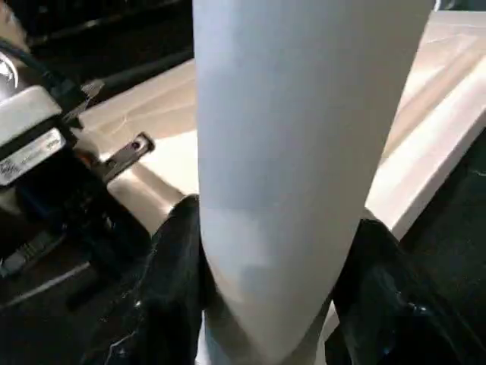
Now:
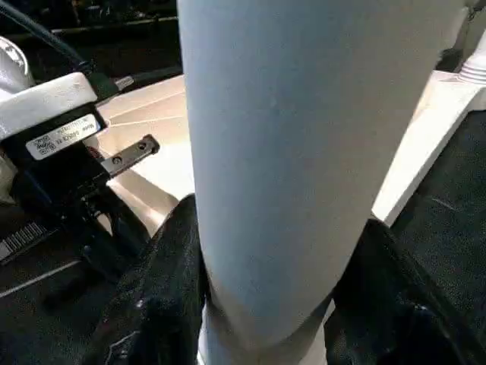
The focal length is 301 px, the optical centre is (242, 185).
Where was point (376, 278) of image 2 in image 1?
on the gripper
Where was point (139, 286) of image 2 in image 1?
on the gripper
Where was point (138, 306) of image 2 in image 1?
on the gripper
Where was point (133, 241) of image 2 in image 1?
[140, 242]
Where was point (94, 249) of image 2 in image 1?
[104, 252]
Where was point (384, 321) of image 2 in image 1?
on the gripper
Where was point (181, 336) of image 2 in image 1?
on the gripper
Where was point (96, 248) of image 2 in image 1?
[106, 251]
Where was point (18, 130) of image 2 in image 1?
out of view
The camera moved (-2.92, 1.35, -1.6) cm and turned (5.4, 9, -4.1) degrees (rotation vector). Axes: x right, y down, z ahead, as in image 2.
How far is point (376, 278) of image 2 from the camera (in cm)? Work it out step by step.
Match in image 1: it moves with the camera, so can't triangulate
Estimated depth ≈ 6.4 cm
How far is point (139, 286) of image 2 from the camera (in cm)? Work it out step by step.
Match in image 1: it moves with the camera, so can't triangulate
Estimated depth ≈ 5.7 cm
